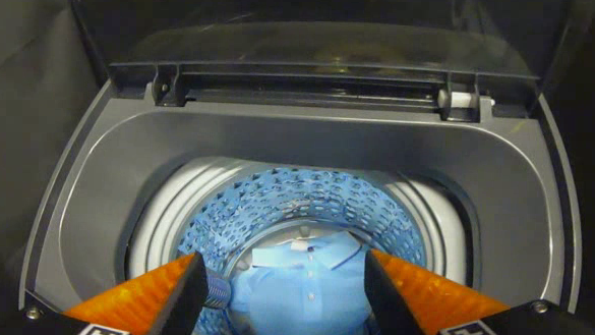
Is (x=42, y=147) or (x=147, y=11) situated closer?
(x=147, y=11)

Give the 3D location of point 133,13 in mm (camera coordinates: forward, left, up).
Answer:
(214, 135, 138)

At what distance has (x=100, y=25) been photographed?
0.223 meters

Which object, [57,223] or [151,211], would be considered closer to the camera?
[57,223]

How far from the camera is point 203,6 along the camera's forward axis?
208 mm

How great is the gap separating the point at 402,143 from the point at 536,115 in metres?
0.123

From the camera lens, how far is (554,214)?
0.165 meters

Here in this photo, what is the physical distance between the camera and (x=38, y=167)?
48.2cm

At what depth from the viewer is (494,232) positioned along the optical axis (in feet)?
0.672

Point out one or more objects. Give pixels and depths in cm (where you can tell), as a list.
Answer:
- washing machine [302, 150]: 25.2 cm
- perforated drum wall [302, 204]
- light blue shirt [302, 308]

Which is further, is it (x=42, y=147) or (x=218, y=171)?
(x=42, y=147)

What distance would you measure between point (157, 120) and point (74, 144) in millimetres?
77

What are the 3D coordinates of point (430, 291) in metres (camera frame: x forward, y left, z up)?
(0.111, -0.051, -0.057)

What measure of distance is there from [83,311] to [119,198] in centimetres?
17.3

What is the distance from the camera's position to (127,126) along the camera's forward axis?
0.243 metres

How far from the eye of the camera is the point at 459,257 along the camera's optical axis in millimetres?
225

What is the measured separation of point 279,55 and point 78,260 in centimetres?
23.7

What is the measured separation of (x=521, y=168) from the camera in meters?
0.183
